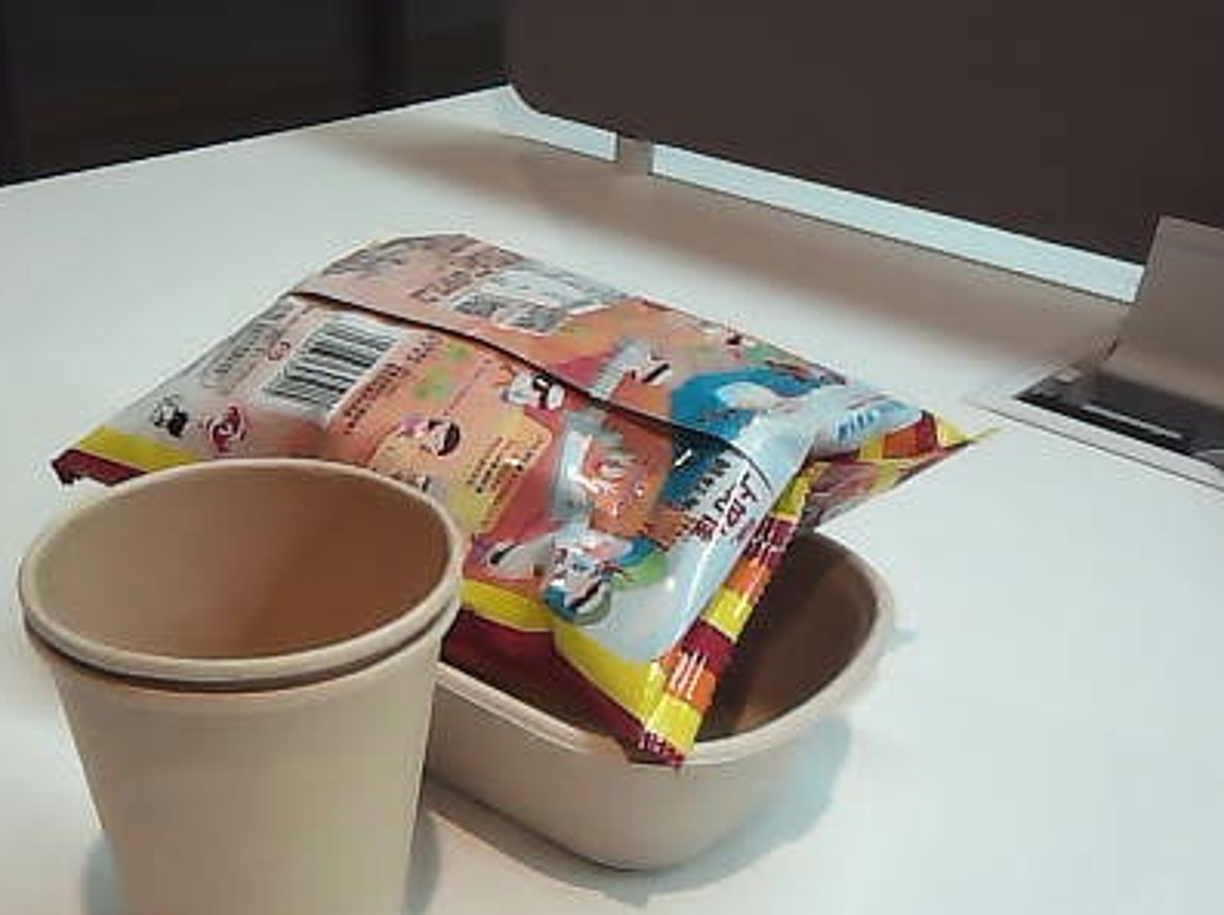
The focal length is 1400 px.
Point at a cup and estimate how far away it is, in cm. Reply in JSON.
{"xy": [245, 614], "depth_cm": 29.0}
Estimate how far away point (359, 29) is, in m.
3.563
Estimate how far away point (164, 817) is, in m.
0.241
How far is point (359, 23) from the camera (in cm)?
356.0
